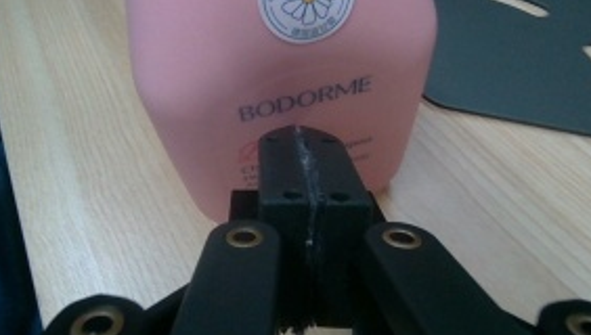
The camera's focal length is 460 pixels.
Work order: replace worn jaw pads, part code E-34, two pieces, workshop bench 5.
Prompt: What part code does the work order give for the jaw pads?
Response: The part code for the jaw pads is E-34.

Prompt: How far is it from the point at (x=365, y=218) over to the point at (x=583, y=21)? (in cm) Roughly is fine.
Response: 17 cm

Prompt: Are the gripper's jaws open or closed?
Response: Closed

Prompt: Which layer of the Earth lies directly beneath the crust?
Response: The mantle

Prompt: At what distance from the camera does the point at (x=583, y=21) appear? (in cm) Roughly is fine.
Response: 19 cm

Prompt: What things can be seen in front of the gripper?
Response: A pink container and a flat dark piece with slots

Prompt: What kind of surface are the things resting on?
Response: A light wood-grain surface

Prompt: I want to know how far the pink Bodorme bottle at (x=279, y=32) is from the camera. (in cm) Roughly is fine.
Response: 9 cm

